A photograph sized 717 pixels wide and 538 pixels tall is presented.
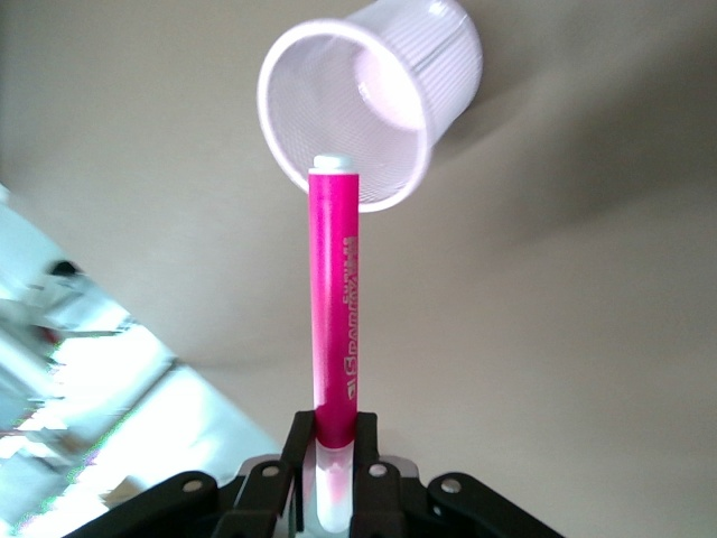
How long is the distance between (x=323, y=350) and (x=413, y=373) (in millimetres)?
344

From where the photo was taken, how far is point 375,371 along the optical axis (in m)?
0.493

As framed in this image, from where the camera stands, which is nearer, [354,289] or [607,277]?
[354,289]

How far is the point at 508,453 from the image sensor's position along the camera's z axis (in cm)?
48.2

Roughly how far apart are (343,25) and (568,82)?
0.132 m

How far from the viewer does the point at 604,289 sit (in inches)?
11.70

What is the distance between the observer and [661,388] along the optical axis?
0.329 meters

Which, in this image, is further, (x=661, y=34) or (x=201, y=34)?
(x=201, y=34)

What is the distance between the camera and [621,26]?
0.668 feet

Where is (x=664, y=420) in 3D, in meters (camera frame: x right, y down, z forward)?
(0.245, 0.119, 0.349)

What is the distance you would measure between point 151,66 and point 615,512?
626 mm

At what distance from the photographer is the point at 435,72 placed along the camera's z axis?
0.599 ft

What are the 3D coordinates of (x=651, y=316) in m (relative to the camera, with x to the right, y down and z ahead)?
(0.198, 0.029, 0.294)

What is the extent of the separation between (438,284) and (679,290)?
0.165 metres

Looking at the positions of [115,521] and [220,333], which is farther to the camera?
[220,333]

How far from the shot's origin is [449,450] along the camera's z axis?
53.5 cm

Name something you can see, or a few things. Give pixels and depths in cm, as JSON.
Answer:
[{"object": "pink marker", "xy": [334, 304], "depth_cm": 13.0}, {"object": "pink cup", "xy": [437, 57], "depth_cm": 18.6}]

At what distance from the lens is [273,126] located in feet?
0.701
